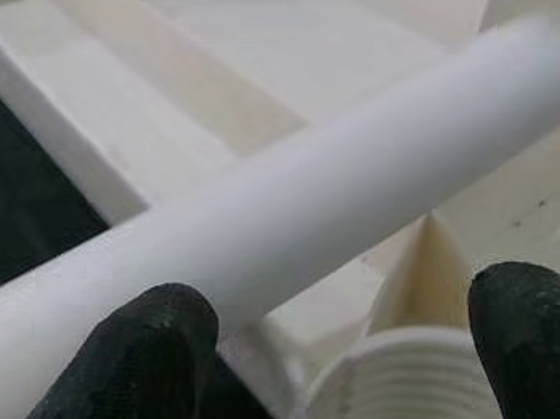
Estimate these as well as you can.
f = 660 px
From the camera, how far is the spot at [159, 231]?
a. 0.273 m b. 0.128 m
b
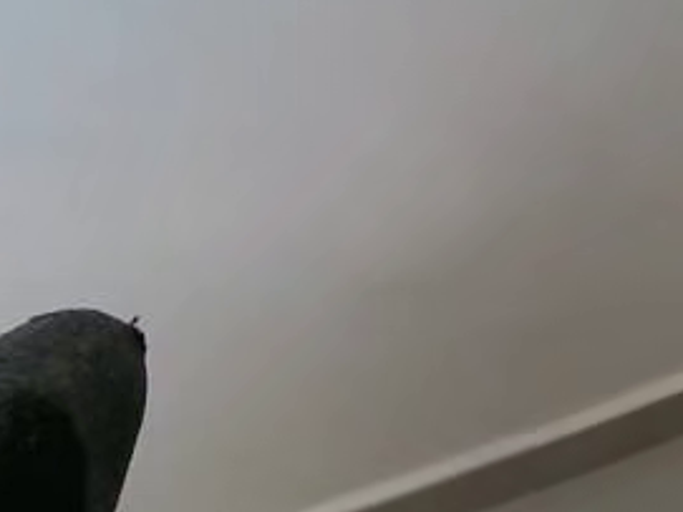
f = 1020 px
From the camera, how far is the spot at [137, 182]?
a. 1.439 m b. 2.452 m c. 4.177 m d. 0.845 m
d
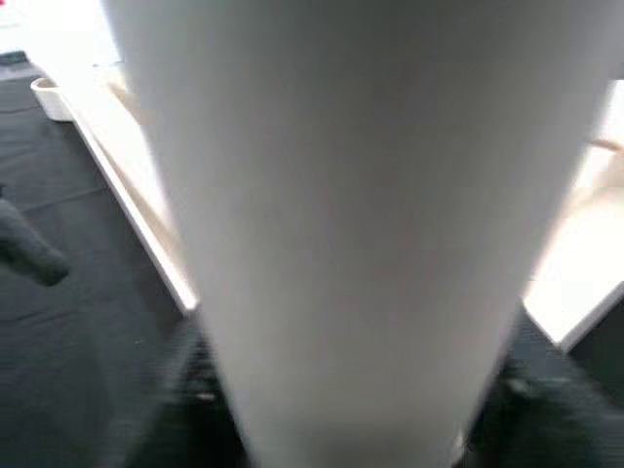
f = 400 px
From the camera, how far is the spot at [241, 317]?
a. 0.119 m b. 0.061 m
b
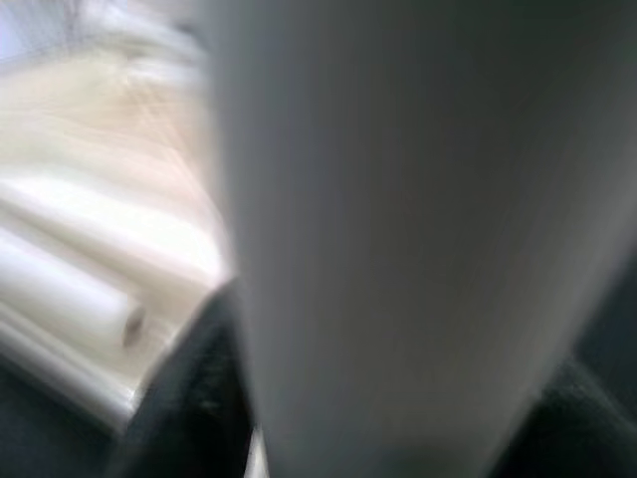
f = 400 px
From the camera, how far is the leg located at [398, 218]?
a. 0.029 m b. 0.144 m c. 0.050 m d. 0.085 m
c
